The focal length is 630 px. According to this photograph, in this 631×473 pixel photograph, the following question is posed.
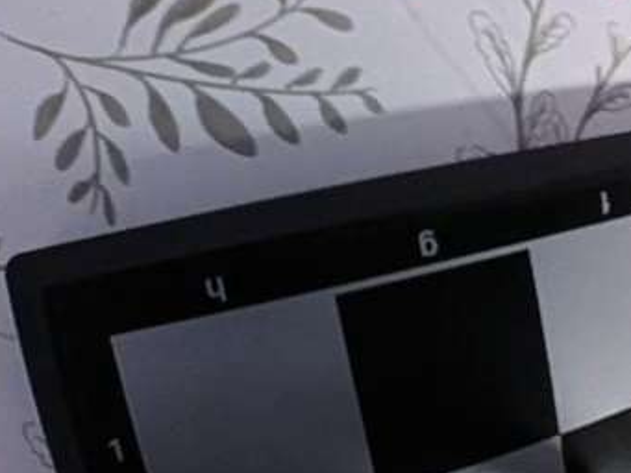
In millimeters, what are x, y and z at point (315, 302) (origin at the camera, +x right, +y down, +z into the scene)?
(0, 10, 94)

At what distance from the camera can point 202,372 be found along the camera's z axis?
3.63 inches

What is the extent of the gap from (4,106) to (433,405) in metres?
0.088

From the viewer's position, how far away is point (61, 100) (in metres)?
0.101

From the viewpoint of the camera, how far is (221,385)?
92 millimetres

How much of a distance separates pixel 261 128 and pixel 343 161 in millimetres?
15

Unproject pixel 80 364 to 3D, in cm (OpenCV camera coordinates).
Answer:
(-3.6, 1.9, 9.1)

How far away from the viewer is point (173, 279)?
0.093m

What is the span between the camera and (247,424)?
9.2cm

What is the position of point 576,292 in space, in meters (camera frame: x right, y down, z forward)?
(0.044, 0.010, 0.099)

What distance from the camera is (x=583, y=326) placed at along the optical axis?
99mm

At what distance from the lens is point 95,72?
0.102 meters

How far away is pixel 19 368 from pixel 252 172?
0.172 feet

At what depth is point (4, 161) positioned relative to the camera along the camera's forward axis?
0.099 meters

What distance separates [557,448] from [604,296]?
0.027m

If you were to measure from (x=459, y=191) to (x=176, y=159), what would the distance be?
0.047 m

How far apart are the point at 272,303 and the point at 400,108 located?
1.67 inches

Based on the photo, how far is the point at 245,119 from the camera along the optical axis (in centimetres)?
10.6
